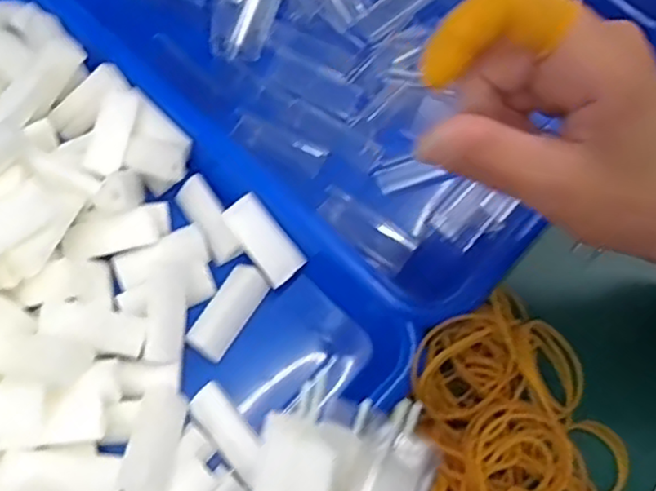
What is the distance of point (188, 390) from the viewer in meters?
0.302

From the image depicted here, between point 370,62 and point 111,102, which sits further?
point 370,62

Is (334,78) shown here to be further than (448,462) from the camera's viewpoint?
Yes

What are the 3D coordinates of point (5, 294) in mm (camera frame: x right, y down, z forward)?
(-146, 21, 287)

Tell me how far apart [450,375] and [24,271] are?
0.660 feet

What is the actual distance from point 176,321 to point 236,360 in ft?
0.117

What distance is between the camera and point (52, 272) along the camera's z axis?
0.283m

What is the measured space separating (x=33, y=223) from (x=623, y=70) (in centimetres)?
24.3

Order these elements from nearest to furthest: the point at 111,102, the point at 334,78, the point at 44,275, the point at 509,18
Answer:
1. the point at 509,18
2. the point at 44,275
3. the point at 111,102
4. the point at 334,78

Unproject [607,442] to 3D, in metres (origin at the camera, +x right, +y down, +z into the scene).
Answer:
(0.129, 0.091, 0.324)

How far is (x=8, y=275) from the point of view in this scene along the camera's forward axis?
280mm

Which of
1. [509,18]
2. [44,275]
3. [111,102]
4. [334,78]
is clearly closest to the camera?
[509,18]

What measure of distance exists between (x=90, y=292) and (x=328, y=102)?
0.162m

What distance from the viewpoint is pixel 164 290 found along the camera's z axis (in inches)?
11.72

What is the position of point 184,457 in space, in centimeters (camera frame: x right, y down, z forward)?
(-6.1, 8.8, 27.7)

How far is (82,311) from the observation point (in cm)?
28.2

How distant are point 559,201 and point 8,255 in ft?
0.737

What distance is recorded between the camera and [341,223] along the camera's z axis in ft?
1.152

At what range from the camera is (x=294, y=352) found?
32.2 centimetres

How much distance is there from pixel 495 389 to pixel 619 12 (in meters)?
0.247

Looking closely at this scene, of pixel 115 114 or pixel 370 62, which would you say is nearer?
pixel 115 114

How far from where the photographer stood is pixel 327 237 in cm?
31.3

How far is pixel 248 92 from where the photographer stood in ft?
1.184
